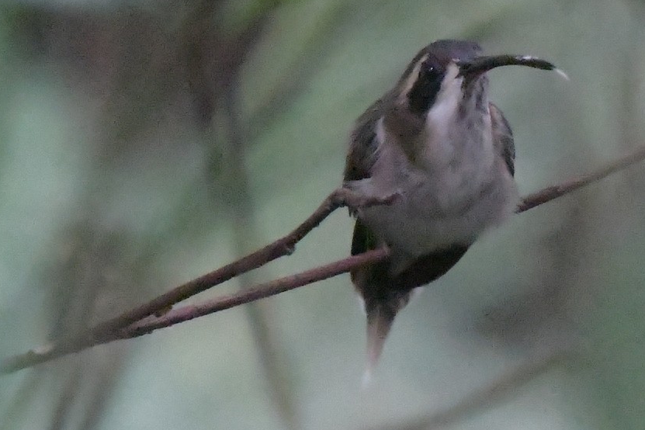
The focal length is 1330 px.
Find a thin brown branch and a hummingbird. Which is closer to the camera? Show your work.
Thin brown branch: at (372, 257), depth ~ 29.3 cm
Hummingbird: at (428, 175), depth ~ 32.9 cm
Compare the depths: 29.3 < 32.9
Answer: thin brown branch
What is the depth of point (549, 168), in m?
0.48
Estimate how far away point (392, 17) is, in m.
0.45
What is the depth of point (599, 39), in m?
0.47
